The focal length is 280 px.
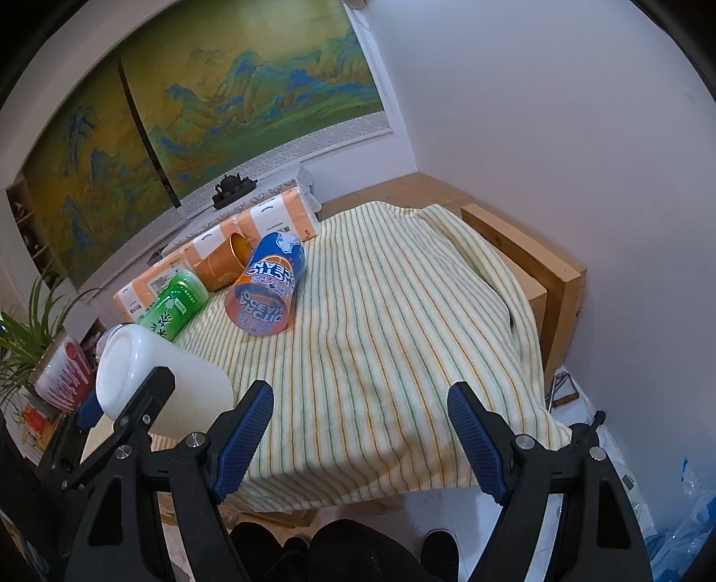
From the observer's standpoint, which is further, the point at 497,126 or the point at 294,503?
the point at 497,126

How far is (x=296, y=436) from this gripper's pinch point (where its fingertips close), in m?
0.083

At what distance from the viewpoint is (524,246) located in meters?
0.288

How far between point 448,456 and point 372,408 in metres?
0.059

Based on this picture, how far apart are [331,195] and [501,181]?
116.1cm

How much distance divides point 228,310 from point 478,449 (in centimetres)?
25.0

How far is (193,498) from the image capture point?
1.85 inches

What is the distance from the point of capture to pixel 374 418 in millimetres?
169

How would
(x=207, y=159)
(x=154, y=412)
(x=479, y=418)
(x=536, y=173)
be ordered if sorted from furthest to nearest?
(x=207, y=159), (x=536, y=173), (x=154, y=412), (x=479, y=418)

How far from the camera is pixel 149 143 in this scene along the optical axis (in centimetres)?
118.6

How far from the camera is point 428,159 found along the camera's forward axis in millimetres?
1436

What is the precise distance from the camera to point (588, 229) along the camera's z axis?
0.536m

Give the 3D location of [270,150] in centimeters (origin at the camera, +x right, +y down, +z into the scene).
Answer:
(-55.4, -100.8, 146.8)

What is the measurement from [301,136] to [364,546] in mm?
1878

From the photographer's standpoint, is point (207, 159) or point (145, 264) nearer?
point (207, 159)

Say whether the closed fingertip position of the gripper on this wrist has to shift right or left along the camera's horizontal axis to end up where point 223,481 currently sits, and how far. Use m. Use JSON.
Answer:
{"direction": "left", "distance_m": 0.039}

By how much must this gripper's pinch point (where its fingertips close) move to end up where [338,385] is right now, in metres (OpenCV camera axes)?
(-0.016, 0.020, 0.072)

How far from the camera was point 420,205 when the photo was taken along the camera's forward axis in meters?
1.230

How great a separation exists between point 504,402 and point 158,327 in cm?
40.9

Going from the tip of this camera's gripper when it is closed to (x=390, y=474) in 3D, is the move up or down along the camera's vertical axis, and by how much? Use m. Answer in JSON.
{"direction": "down", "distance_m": 0.074}

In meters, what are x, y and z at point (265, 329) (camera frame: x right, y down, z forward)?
(-0.096, 0.020, 0.271)

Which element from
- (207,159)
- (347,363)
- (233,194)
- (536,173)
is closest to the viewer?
(347,363)

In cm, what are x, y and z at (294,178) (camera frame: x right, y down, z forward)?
(-26.3, -54.0, 102.1)

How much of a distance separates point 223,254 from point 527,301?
39.5cm

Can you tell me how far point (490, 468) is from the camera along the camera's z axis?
0.219 ft

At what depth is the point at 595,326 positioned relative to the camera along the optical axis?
24.44 inches

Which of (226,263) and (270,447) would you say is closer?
(270,447)
